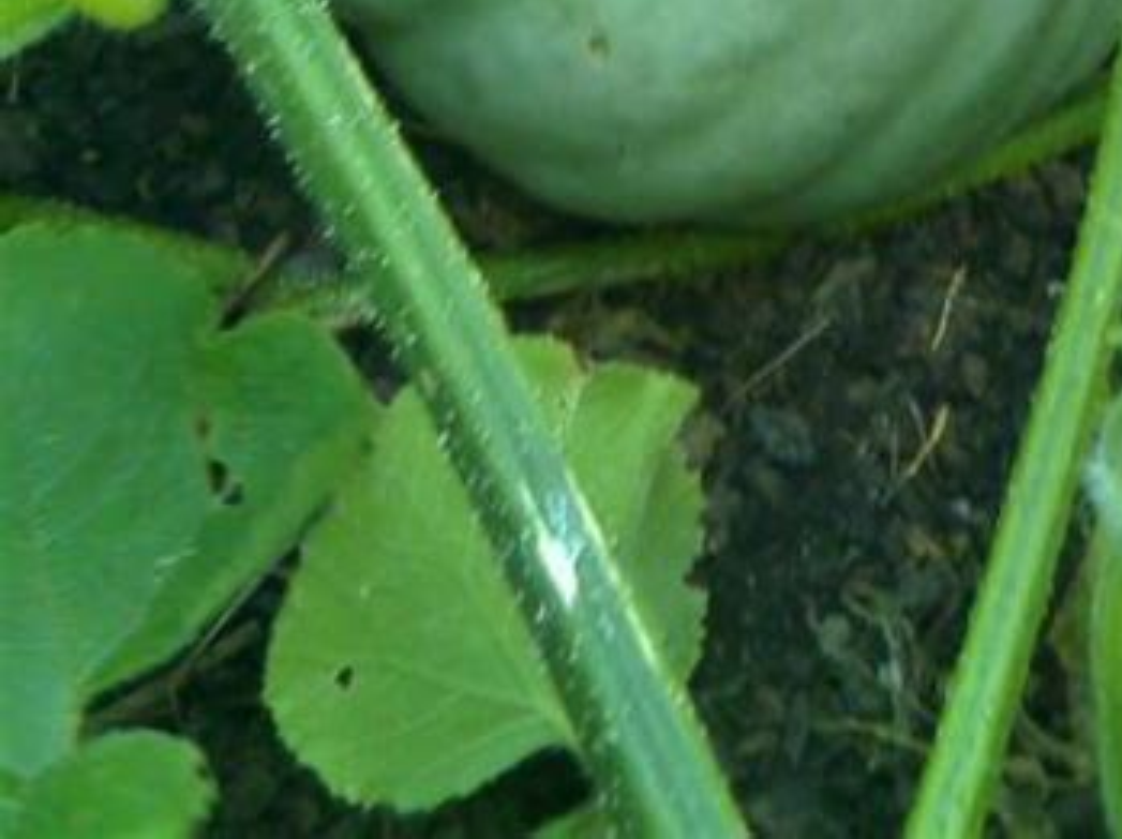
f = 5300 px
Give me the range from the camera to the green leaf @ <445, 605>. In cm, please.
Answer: Somewhere near 111.6 cm.
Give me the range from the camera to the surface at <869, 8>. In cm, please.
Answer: Somewhere near 119.0 cm.
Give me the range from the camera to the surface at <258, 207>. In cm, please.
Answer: Somewhere near 128.4 cm.
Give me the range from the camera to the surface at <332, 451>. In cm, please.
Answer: Somewhere near 112.2 cm.
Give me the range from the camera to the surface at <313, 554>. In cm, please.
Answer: Somewhere near 112.0 cm.
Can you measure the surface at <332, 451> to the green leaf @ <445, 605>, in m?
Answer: They're about 0.040 m apart.
